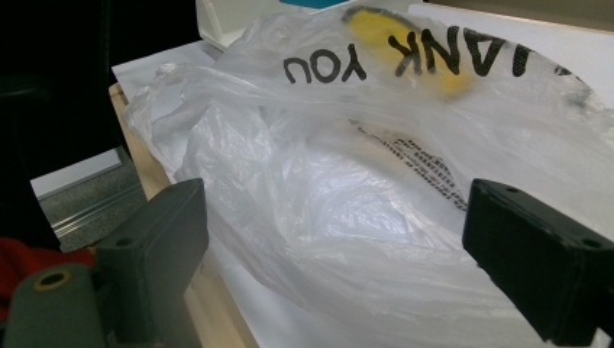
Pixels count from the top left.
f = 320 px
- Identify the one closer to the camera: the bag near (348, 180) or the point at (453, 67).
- The point at (453, 67), I think.
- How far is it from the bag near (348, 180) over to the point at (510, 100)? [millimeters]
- Around 109 millimeters, point to point.
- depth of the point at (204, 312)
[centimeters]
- That's 18.1 centimeters.
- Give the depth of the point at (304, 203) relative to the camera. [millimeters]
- Somewhere near 213 millimeters.
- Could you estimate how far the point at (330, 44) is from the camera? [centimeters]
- The camera is 23.1 centimeters from the point at (330, 44).
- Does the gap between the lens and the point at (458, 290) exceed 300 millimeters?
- no
